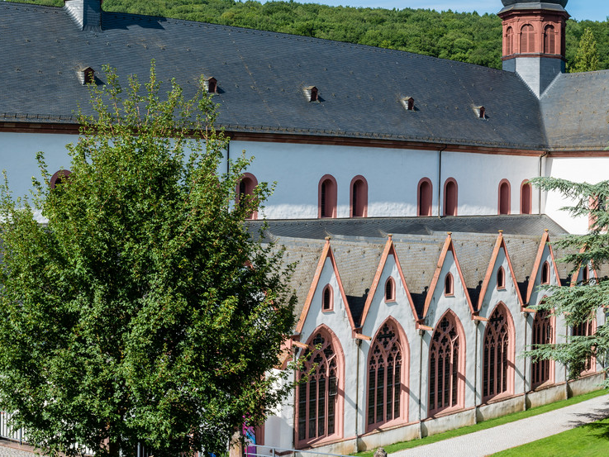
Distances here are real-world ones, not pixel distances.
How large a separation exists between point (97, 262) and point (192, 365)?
6.14 feet

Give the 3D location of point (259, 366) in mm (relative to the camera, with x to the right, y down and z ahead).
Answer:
(-634, 1878, 13958)

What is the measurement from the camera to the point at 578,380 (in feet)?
118

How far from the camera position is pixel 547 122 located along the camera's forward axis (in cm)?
4641

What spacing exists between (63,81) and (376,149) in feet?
40.9

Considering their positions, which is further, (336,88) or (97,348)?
(336,88)

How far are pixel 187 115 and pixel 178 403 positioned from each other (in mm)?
4336

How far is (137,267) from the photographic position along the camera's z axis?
1307 centimetres

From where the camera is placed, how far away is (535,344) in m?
34.1

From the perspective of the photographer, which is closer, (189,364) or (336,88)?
(189,364)

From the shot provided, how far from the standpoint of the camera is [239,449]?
1980 centimetres

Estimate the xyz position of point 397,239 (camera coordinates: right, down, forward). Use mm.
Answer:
(3017, 319, 33304)

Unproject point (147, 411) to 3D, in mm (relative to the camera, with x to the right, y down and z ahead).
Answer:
(-1987, 2286, 12793)

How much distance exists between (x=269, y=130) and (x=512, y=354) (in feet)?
35.7

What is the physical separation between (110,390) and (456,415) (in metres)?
19.2

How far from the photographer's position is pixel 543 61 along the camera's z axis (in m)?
47.8

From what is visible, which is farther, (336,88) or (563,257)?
(336,88)

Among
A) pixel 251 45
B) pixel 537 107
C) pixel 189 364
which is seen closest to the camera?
pixel 189 364

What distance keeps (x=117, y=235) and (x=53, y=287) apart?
45.3 inches

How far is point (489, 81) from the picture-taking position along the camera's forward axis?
46.0 m

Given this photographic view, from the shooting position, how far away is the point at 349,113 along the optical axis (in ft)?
124

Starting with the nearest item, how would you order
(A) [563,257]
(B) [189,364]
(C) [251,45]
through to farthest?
(B) [189,364] < (A) [563,257] < (C) [251,45]

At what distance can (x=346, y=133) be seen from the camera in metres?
36.5
